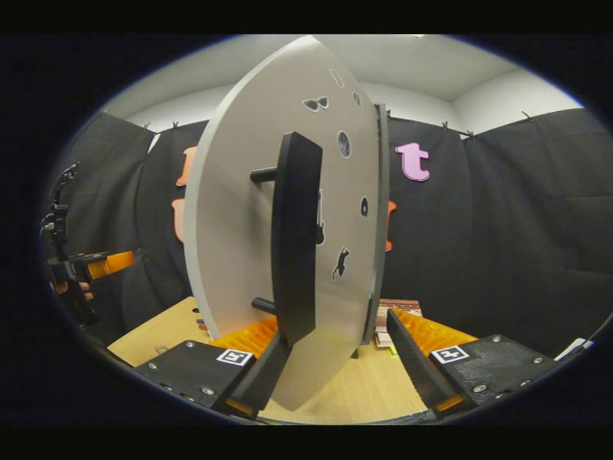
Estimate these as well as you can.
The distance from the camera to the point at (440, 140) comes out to 921 mm.
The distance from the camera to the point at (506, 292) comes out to 623 mm.
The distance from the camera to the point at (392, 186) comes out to 943 mm.
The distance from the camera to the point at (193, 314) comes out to 849 mm.
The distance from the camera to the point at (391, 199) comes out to 942 mm.
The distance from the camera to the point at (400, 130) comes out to 949 mm.
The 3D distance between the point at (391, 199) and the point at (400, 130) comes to 472 mm.
